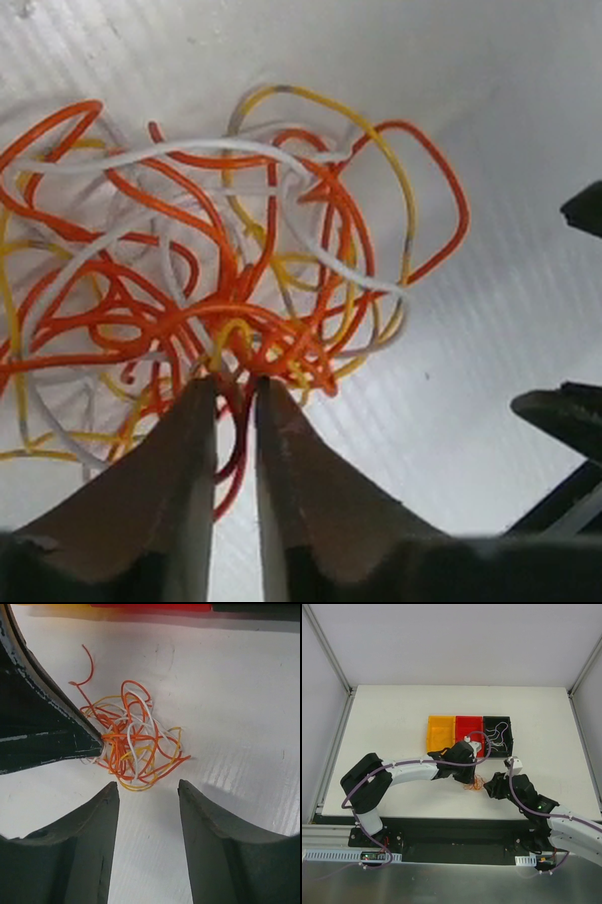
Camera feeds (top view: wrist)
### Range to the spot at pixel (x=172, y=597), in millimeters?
Roughly 61 mm.

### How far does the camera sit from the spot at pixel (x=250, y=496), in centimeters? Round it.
Approximately 20 cm.

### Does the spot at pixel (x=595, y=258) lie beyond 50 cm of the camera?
Nope.

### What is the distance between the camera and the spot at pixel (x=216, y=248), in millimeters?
Close to 176 mm.

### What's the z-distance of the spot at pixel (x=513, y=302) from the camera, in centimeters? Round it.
It's about 23 cm away.

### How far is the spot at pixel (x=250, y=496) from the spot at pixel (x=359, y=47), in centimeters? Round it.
Around 11 cm.

